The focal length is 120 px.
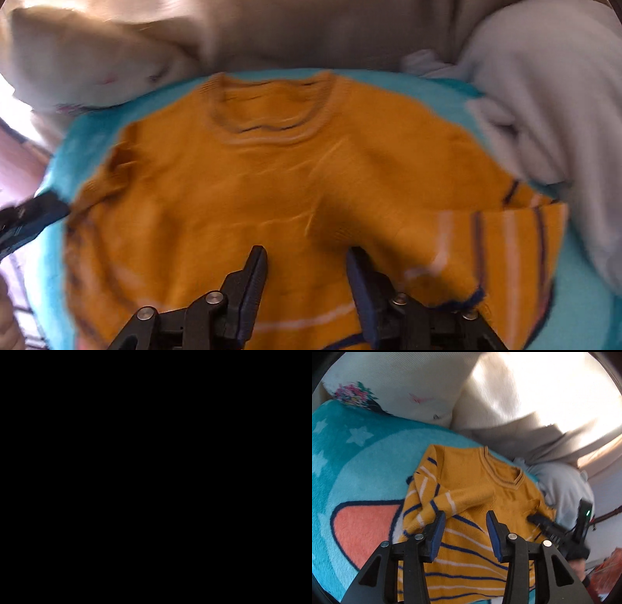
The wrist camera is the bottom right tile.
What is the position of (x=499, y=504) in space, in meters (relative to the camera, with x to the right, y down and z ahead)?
(0.063, 0.043, 0.223)

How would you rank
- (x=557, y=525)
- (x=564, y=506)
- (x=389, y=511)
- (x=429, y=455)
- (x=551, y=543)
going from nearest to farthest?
1. (x=551, y=543)
2. (x=389, y=511)
3. (x=429, y=455)
4. (x=557, y=525)
5. (x=564, y=506)

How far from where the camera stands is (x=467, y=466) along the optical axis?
0.740ft

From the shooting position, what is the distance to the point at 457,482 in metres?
0.20

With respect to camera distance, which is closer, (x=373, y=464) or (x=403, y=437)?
(x=373, y=464)

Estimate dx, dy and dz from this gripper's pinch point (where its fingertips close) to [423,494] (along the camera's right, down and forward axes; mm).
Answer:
(-57, -19, 19)

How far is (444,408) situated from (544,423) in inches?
8.65

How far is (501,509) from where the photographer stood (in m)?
0.22

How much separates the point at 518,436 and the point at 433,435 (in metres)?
0.22

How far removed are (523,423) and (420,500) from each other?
0.26 m

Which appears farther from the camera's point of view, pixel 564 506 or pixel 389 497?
pixel 564 506

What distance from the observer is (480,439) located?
12.58 inches

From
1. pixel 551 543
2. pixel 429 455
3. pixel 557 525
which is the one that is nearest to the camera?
pixel 551 543

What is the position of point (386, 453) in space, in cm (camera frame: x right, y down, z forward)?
(-13.9, -5.1, 16.7)

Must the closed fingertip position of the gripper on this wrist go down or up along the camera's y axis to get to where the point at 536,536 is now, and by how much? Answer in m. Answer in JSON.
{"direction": "down", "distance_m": 0.092}

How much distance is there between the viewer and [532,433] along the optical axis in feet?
0.87

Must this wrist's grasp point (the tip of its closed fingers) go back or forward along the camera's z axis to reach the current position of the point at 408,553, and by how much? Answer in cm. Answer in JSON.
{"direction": "back", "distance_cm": 7.2}

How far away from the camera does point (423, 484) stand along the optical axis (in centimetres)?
15.7

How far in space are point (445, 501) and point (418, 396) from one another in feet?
0.53

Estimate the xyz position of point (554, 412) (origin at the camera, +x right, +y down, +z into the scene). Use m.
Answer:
(0.186, -0.148, 0.168)

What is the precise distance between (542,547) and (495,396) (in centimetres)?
21.3

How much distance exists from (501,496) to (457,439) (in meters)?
0.16

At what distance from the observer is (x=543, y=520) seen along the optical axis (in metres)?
0.24

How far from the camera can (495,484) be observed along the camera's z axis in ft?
0.81

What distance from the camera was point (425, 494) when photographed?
152mm

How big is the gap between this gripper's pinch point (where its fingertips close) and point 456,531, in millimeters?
38
